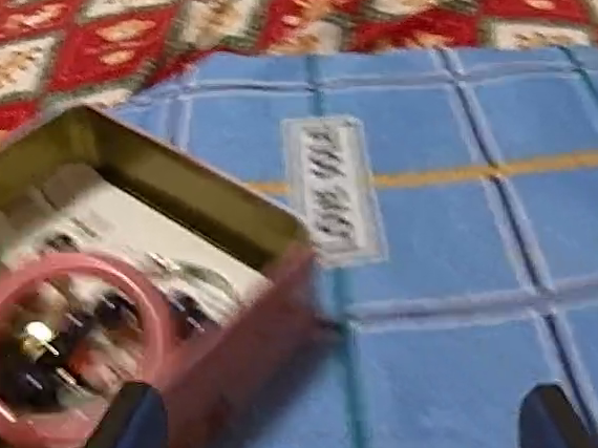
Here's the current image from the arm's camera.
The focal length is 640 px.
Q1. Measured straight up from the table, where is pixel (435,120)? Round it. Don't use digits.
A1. Zero inches.

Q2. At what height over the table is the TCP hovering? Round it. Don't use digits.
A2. Three inches.

